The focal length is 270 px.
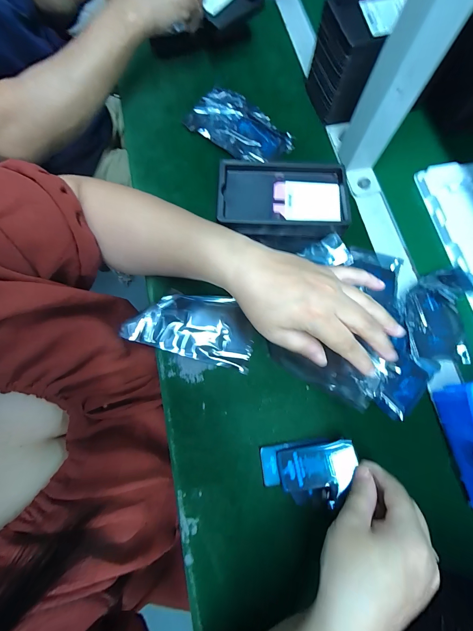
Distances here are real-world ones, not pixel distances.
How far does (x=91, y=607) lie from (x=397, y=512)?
9.52 inches

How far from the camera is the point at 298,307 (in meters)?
0.20

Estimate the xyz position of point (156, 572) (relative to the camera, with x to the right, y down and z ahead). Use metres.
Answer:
(-0.125, 0.402, 0.425)

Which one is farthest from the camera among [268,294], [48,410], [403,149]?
[403,149]

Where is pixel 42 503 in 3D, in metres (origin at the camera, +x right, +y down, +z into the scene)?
(-0.138, 0.133, 0.193)

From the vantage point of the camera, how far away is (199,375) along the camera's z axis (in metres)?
0.31

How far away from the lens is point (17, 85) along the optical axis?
0.33 m

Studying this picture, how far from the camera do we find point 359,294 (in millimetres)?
223

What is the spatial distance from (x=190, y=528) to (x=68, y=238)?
11.80 inches

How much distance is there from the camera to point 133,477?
23.9cm

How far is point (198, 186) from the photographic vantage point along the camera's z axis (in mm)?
367

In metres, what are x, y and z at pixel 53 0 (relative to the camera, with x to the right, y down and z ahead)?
(-0.363, -0.623, 0.538)

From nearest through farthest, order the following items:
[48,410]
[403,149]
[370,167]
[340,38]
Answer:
[48,410], [340,38], [370,167], [403,149]

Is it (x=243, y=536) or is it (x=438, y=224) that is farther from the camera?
(x=438, y=224)

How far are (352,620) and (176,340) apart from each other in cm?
25.4

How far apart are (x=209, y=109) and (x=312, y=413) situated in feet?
1.45

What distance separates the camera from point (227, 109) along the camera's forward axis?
40.0 cm

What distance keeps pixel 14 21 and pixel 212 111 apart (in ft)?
1.20

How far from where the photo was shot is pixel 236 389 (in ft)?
1.00

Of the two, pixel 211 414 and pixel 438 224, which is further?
pixel 438 224

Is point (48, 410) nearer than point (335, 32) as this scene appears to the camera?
Yes

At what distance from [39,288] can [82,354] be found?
6.5 cm

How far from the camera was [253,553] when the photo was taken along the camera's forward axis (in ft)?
0.84
